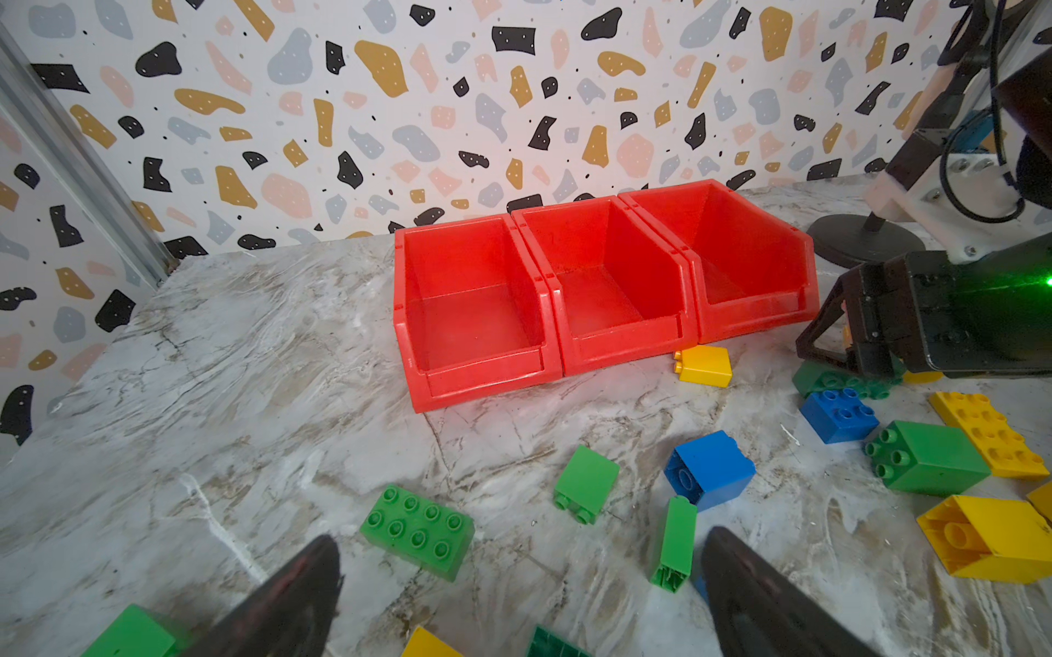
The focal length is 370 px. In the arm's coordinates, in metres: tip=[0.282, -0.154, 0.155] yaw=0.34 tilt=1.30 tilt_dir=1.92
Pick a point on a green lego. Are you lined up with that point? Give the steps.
Green lego: at (586, 482)
Where the gripper would land if lowered straight down: below the picture
Gap right in the picture ≈ 0.043 m
Gap up in the picture ≈ 0.091 m
Picture right, in the arm's axes = (cos(yaw), sin(yaw)) = (cos(0.34), sin(0.34)) = (0.943, 0.333)
Picture up, in the arm's axes = (-sin(yaw), cos(yaw)) = (-0.333, 0.943)
Move = gap right × picture right + gap up × picture up = 0.043 × (0.943, 0.333) + 0.091 × (-0.333, 0.943) = (0.010, 0.100) m
Target = tip + move = (0.282, -0.154) + (0.010, 0.100) = (0.292, -0.054) m
Distance to move = √(0.010² + 0.100²) = 0.100 m
Lined up (within 0.02 m)? 0.100 ≥ 0.02, so no
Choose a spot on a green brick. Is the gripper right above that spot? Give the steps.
Green brick: at (411, 525)
Where the gripper would land if lowered straight down: below the picture
Gap right in the picture ≈ -0.070 m
Gap up in the picture ≈ 0.067 m
Picture right, in the arm's axes = (cos(yaw), sin(yaw)) = (cos(0.34), sin(0.34)) = (0.943, 0.333)
Picture up, in the arm's axes = (-sin(yaw), cos(yaw)) = (-0.333, 0.943)
Move = gap right × picture right + gap up × picture up = -0.070 × (0.943, 0.333) + 0.067 × (-0.333, 0.943) = (-0.088, 0.040) m
Target = tip + move = (0.282, -0.154) + (-0.088, 0.040) = (0.194, -0.114) m
Distance to move = √((-0.088)² + 0.040²) = 0.097 m
Lined up (within 0.02 m)? 0.097 ≥ 0.02, so no
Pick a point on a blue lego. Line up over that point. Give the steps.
Blue lego: at (710, 471)
Where the gripper would land if lowered straight down: below the picture
Gap right in the picture ≈ 0.120 m
Gap up in the picture ≈ 0.086 m
Picture right, in the arm's axes = (cos(yaw), sin(yaw)) = (cos(0.34), sin(0.34)) = (0.943, 0.333)
Picture up, in the arm's axes = (-sin(yaw), cos(yaw)) = (-0.333, 0.943)
Move = gap right × picture right + gap up × picture up = 0.120 × (0.943, 0.333) + 0.086 × (-0.333, 0.943) = (0.085, 0.121) m
Target = tip + move = (0.282, -0.154) + (0.085, 0.121) = (0.367, -0.033) m
Distance to move = √(0.085² + 0.121²) = 0.148 m
Lined up before moving (within 0.02 m)? 0.148 ≥ 0.02, so no
